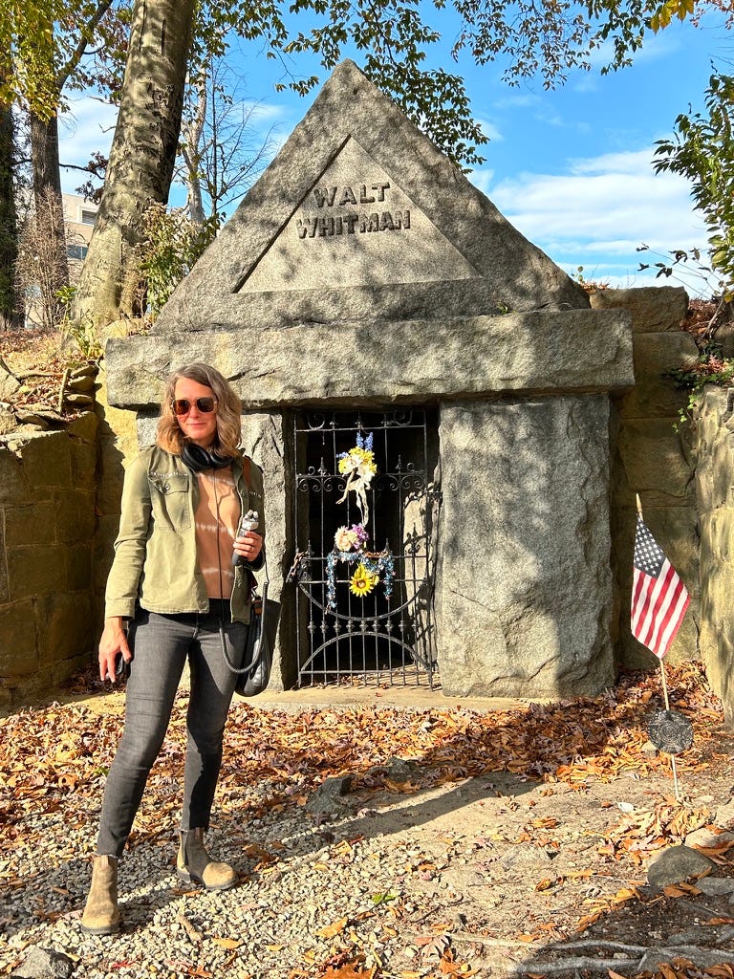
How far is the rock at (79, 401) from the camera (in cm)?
678.9
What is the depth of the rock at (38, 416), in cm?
643.0
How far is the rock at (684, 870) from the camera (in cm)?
295.9
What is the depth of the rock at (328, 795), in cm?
398.0
